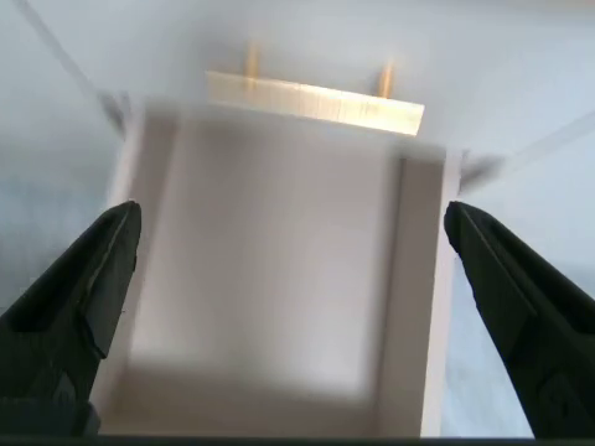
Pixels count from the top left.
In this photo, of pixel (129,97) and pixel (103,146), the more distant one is pixel (103,146).
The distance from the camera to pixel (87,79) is 342 mm.
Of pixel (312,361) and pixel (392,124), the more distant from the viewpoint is pixel (312,361).
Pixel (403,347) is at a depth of 469 mm.
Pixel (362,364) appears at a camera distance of 531 mm.
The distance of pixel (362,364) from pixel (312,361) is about 64 mm.
